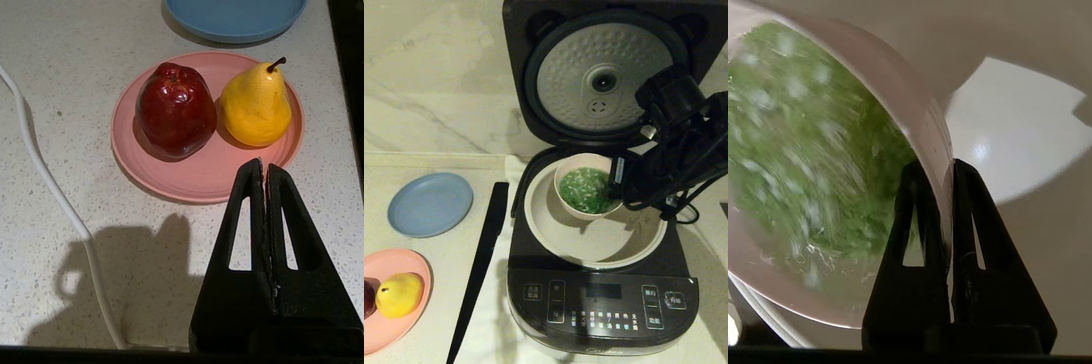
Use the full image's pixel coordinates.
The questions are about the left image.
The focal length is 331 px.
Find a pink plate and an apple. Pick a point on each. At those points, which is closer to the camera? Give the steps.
Pink plate: at (203, 177), depth ~ 31.6 cm
Apple: at (174, 108), depth ~ 26.7 cm
Depths: 26.7 < 31.6
Closer to the camera: apple
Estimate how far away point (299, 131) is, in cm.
33.7
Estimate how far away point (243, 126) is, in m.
0.302
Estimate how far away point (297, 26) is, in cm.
44.7
